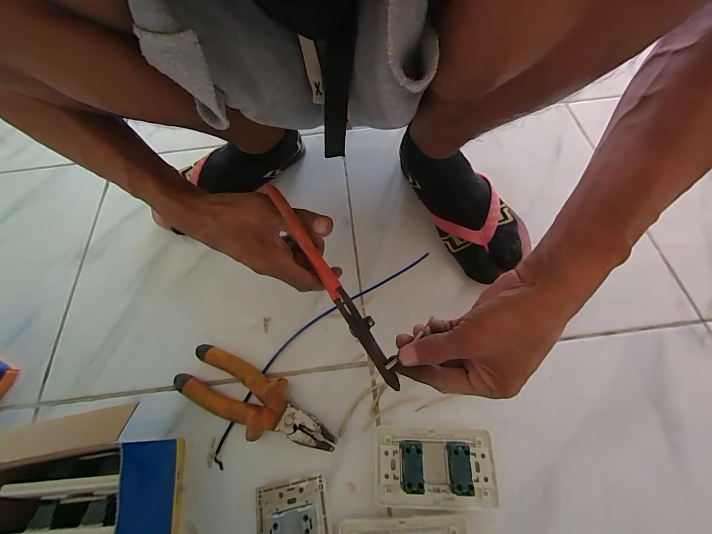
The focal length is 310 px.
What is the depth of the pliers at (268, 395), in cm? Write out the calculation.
Edges: (195, 353), (334, 449)
Real size parallel to the image plane ≈ 18.8 cm
Apparent size = √((334 − 195)² + (449 − 353)²) = 169 px
Distance = focal length × real size ÷ apparent size = 310 × 18.8 ÷ 169 = 34.5 cm
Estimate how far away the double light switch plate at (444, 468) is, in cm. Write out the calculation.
Edges: (375, 468), (495, 473)
Real size parallel to the image plane ≈ 11.9 cm
Apparent size = √((495 − 375)² + (473 − 468)²) = 120 px
Distance = focal length × real size ÷ apparent size = 310 × 11.9 ÷ 120 = 30.7 cm
